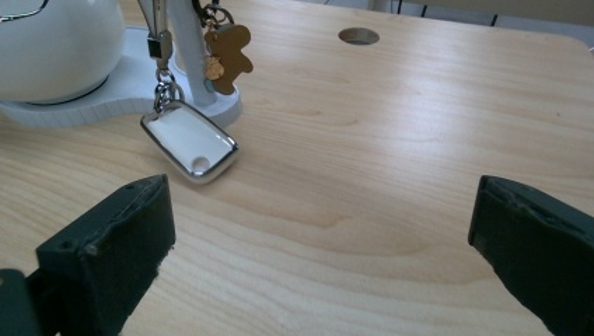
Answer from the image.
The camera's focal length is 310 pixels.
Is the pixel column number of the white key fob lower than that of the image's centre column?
Yes.
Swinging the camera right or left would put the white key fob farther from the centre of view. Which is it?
Right.
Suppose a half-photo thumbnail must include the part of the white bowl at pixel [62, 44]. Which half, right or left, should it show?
Left.
